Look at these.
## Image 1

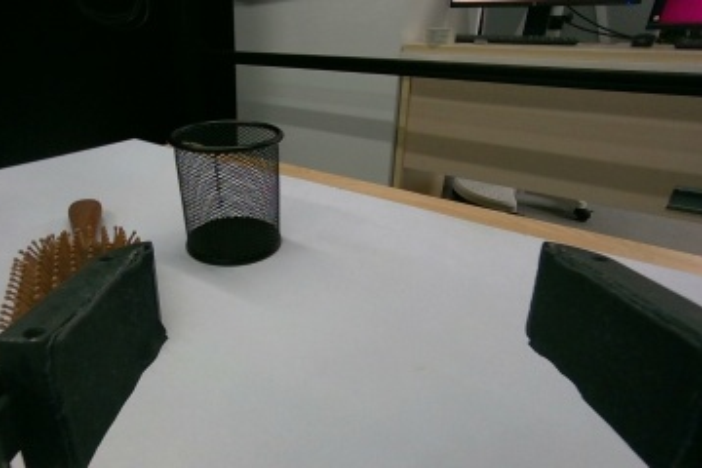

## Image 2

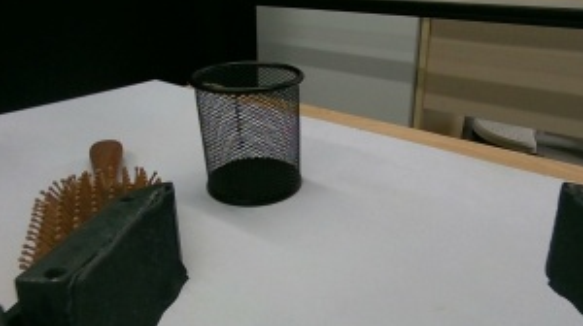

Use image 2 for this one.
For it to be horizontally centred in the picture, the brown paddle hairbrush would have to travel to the right.
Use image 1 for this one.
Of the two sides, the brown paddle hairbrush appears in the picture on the left.
